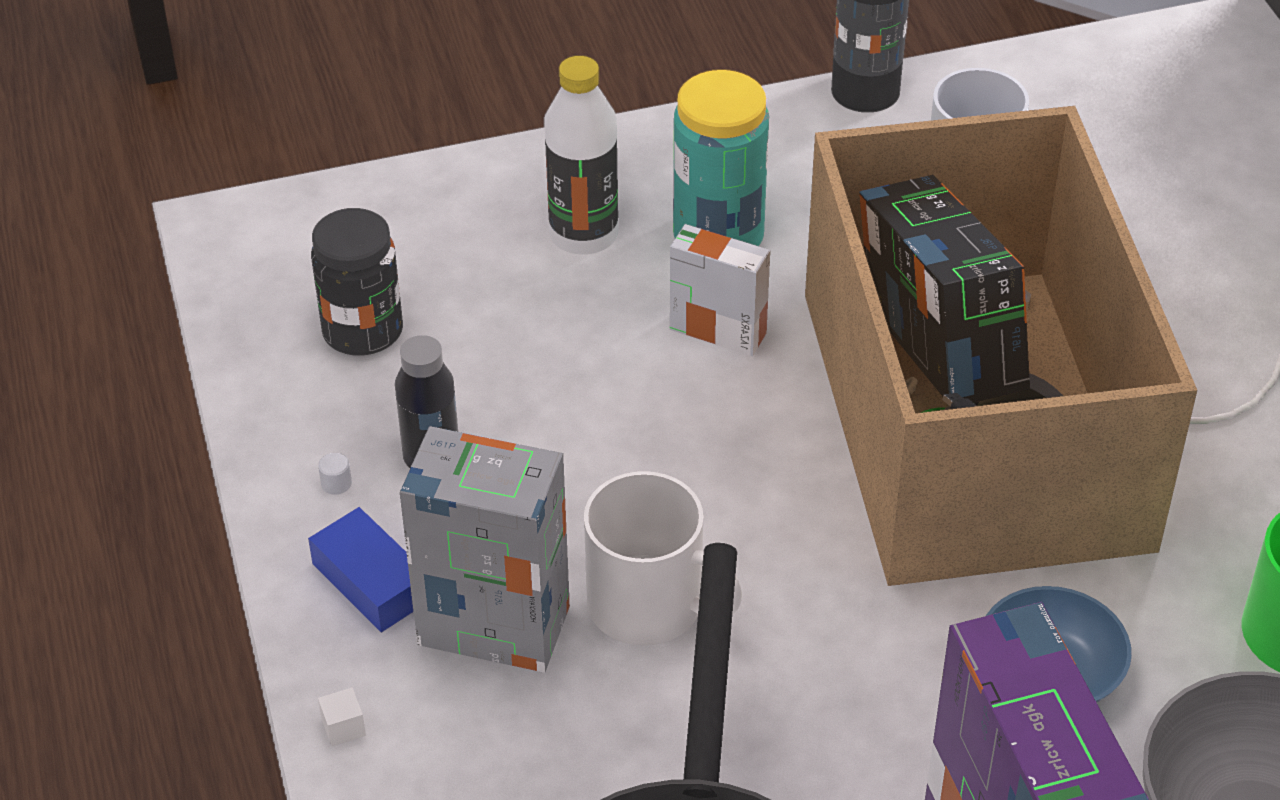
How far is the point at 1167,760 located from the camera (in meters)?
1.58

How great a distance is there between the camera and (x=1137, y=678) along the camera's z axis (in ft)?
5.45

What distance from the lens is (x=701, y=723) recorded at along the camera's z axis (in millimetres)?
1488

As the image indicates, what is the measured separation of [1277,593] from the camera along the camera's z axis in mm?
1620

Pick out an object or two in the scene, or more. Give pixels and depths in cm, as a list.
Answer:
- block (365, 567): 169.4 cm
- cylinder (335, 473): 176.3 cm

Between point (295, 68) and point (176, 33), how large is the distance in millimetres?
206

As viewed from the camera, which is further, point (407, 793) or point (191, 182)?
point (191, 182)

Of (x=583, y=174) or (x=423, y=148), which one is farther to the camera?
(x=423, y=148)

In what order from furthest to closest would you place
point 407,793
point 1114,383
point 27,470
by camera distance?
point 27,470 > point 1114,383 > point 407,793

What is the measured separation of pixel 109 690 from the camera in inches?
110.16

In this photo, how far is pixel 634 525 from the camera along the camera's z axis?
1.71m

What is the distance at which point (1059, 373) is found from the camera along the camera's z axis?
1.86 meters

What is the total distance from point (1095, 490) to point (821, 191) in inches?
12.19

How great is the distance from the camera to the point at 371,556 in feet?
5.58

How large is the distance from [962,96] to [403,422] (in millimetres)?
544

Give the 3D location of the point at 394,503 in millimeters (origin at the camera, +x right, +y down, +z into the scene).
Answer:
(-181, 76, 1773)

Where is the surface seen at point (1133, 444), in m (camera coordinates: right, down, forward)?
(0.337, 0.030, 1.645)

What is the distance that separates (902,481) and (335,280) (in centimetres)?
46.8
